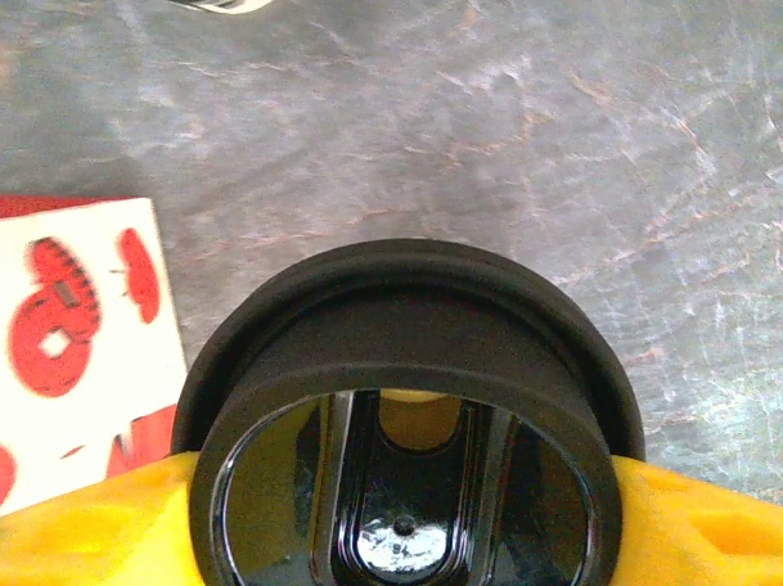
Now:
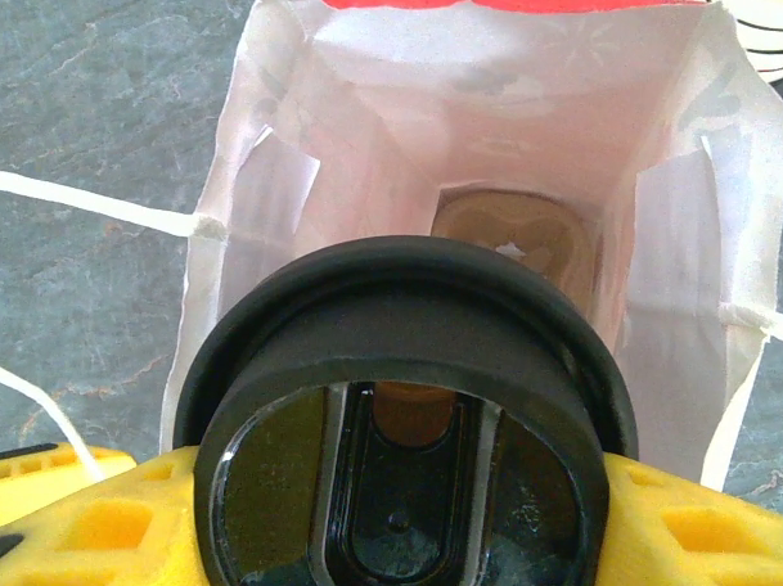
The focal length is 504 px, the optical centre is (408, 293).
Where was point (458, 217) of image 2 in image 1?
out of view
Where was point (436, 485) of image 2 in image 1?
moved
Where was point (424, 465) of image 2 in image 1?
moved
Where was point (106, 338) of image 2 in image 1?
out of view
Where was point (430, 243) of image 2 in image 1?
moved
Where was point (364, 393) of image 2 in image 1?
moved
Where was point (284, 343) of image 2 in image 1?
on the gripper
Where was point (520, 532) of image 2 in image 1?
moved
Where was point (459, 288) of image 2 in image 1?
moved
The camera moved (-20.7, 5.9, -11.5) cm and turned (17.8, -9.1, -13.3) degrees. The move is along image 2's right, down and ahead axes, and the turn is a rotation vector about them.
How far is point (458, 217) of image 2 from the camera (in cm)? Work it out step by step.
Match in image 1: out of view, so can't triangulate
Depth by eye ≈ 32.1 cm
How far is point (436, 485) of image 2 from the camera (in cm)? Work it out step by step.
Match in image 1: it moved, so can't triangulate
Depth by eye ≈ 9.2 cm
